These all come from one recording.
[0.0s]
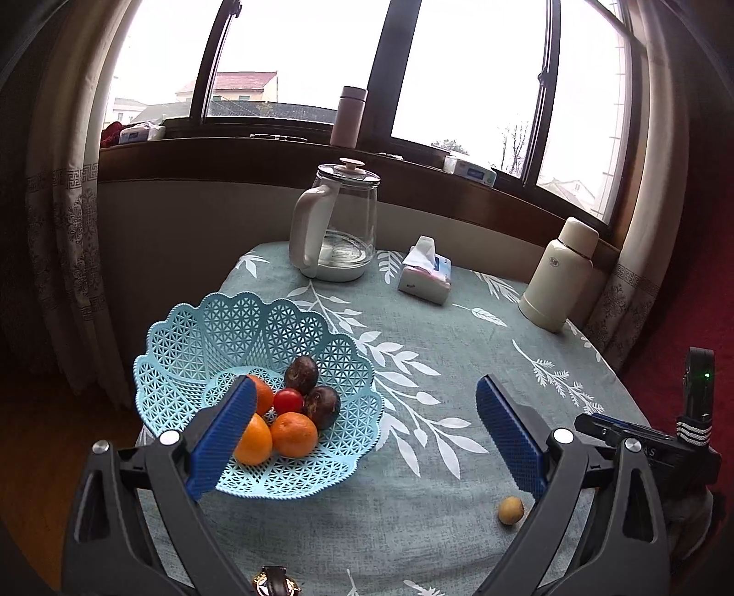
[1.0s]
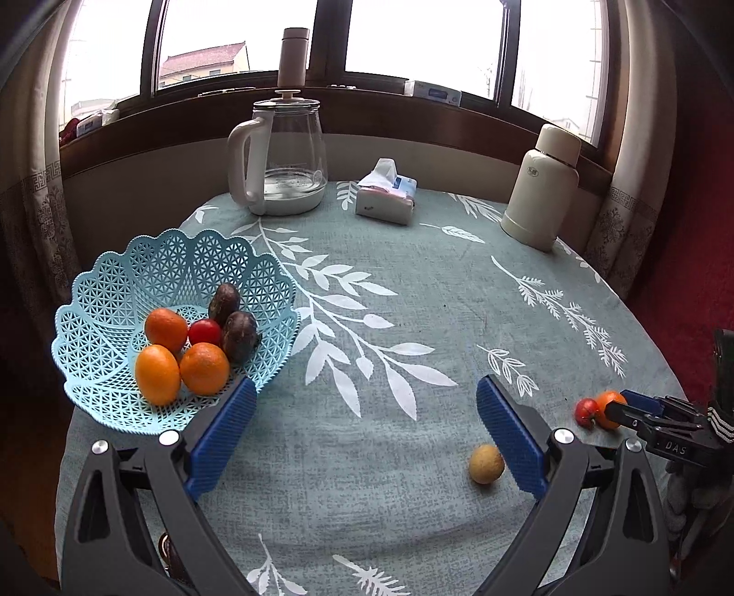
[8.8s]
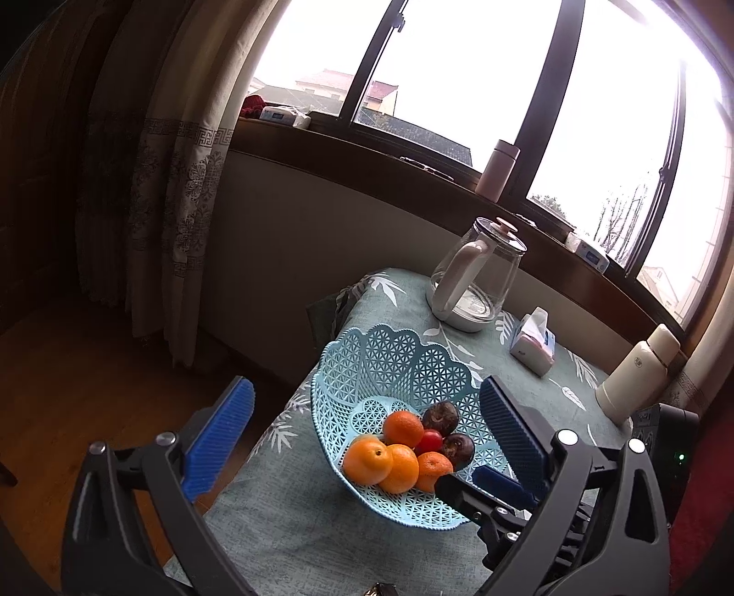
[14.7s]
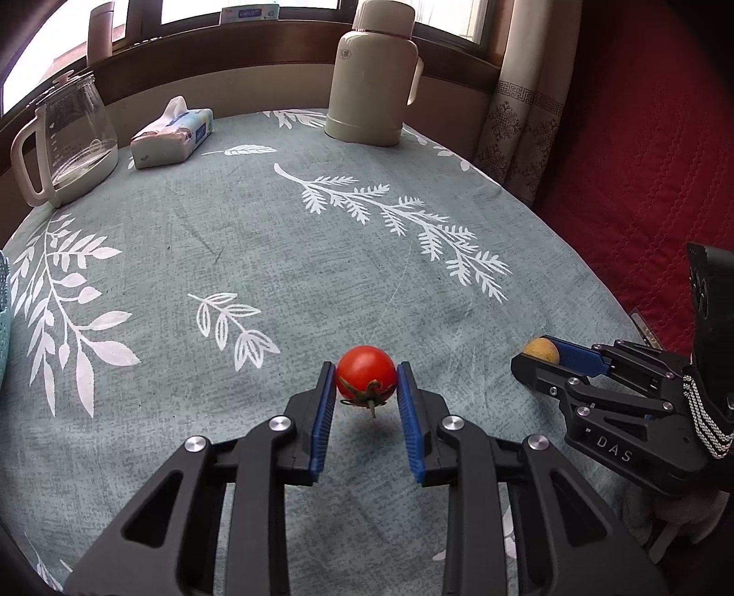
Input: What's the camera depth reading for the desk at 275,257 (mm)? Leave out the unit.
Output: 199
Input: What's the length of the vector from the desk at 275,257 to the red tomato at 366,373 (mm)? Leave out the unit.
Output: 124
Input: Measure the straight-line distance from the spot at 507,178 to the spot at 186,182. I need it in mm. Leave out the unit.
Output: 945
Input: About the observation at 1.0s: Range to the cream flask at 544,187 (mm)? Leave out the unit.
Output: 410
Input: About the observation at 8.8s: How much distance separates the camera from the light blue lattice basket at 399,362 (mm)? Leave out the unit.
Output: 317
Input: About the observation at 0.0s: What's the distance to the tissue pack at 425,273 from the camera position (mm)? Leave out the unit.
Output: 494
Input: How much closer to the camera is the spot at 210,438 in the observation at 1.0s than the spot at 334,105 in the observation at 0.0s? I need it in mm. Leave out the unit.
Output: 596
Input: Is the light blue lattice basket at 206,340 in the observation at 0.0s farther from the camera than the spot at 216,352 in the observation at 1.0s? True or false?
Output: true
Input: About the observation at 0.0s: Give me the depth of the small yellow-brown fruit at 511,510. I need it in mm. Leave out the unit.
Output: 174
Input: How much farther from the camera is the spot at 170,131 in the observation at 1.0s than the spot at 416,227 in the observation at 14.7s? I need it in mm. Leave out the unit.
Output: 225
